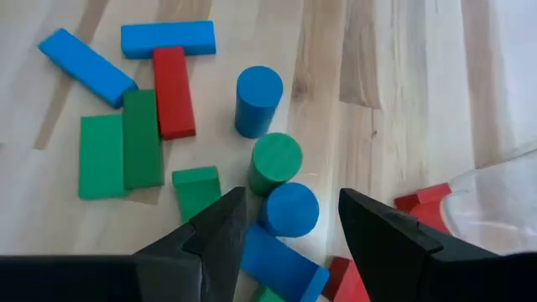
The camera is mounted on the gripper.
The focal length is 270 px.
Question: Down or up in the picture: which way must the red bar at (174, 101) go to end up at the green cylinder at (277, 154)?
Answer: Down

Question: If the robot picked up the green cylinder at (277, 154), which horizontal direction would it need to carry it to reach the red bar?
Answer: Left

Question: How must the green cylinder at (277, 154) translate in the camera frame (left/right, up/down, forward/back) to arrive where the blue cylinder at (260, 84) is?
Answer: 0.011 metres to the left, then 0.044 metres up, then 0.012 metres forward

